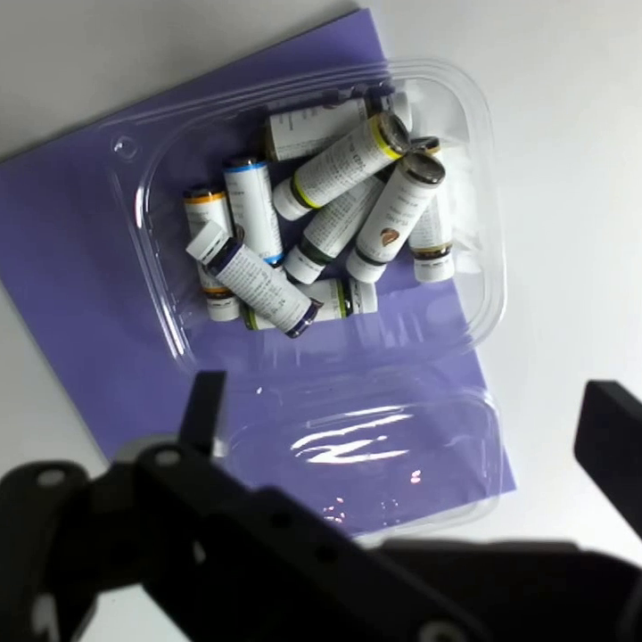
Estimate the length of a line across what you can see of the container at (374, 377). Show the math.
Actual span ≈ 21.4 cm
Edges: (160, 326), (505, 281)
Span in pixels = √((505 − 160)² + (326 − 281)²) = 348 px
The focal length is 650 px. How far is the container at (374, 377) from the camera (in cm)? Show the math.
Depth = focal length × actual span ÷ span in pixels = 650 × 21.4 ÷ 348 = 40.0 cm
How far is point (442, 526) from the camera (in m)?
0.47
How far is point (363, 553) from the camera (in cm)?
8.7
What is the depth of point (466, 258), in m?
0.39
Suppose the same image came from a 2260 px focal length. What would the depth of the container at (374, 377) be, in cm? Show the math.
Depth = focal length × actual span ÷ span in pixels = 2260 × 21.4 ÷ 348 = 139.0 cm
